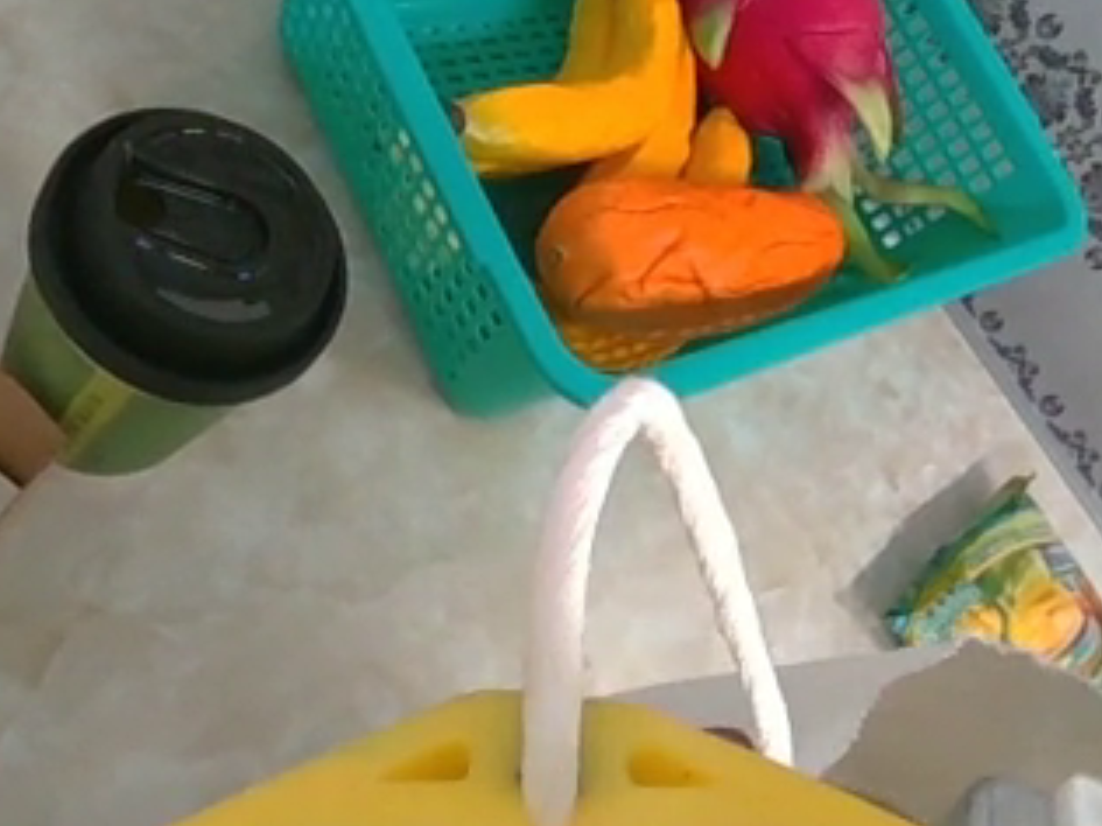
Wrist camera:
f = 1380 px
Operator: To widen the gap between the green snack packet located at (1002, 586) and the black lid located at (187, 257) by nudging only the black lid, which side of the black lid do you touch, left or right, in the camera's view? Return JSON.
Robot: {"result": "right"}
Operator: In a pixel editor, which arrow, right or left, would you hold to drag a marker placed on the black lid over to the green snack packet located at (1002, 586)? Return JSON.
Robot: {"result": "right"}
